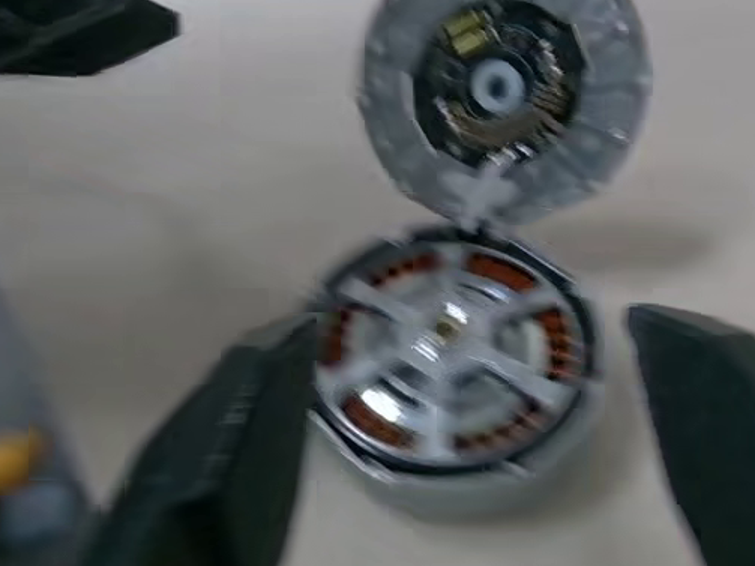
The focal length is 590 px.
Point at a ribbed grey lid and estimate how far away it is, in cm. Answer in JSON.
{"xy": [500, 74], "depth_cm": 18.7}
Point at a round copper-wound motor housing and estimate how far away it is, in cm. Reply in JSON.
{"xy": [382, 430], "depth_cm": 17.1}
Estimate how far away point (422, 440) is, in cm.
16.9
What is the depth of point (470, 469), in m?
0.163
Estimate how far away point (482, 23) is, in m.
0.183
